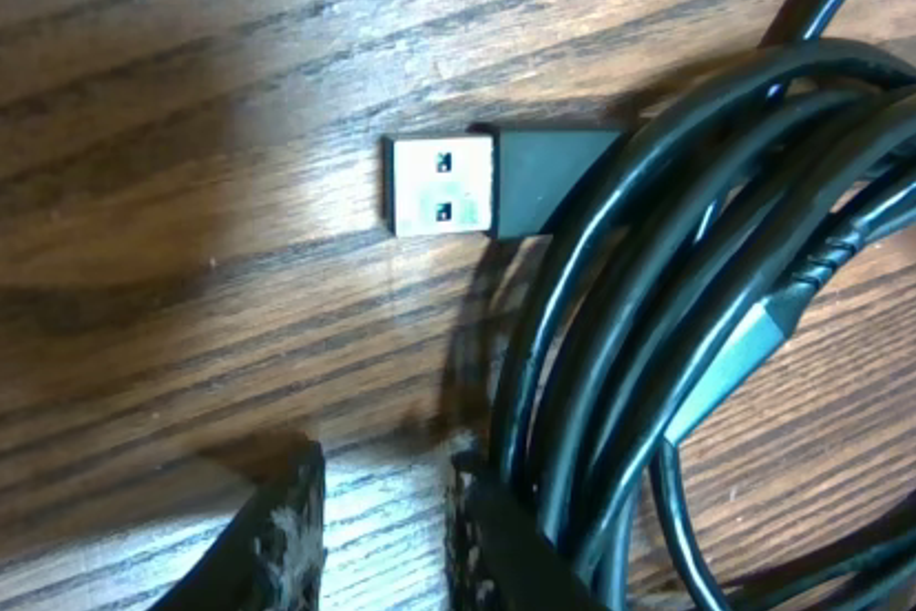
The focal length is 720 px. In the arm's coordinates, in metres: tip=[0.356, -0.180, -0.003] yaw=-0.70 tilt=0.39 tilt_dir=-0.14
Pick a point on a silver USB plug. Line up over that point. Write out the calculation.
Silver USB plug: pixel (441, 167)
Going straight down, the gripper lands at: (373, 456)
Error right in the image ≈ 0.007 m
Error up in the image ≈ 0.041 m
Image right, in the arm's axes = (cos(yaw), sin(yaw)) = (cos(-0.70), sin(-0.70)) = (0.765, -0.644)
Image up, in the arm's axes = (-sin(yaw), cos(yaw)) = (0.644, 0.765)
Move = error right · image right + error up · image up = 0.007 · (0.765, -0.644) + 0.041 · (0.644, 0.765) = (0.032, 0.027) m
Goal = tip + move = (0.356, -0.180) + (0.032, 0.027) = (0.388, -0.153) m
Distance to move = √(0.032² + 0.027²) = 0.042 m
Already lined up (within 0.02 m)? 0.042 ≥ 0.02, so no
